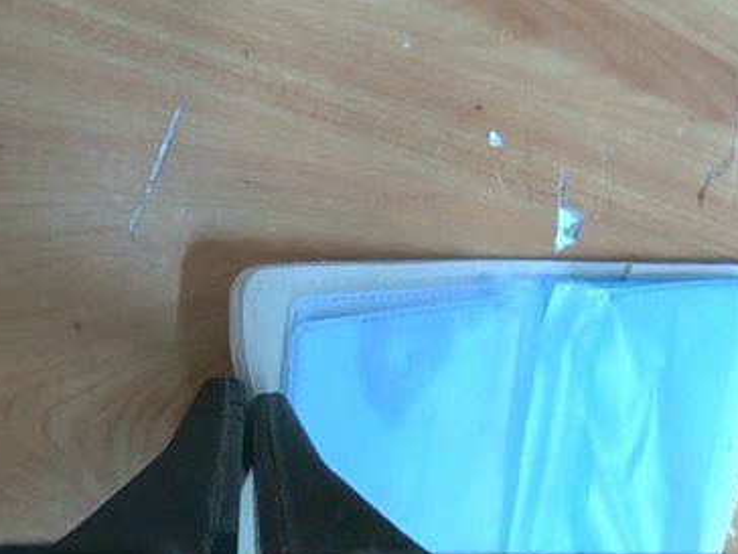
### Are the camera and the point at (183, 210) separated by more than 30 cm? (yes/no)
No.

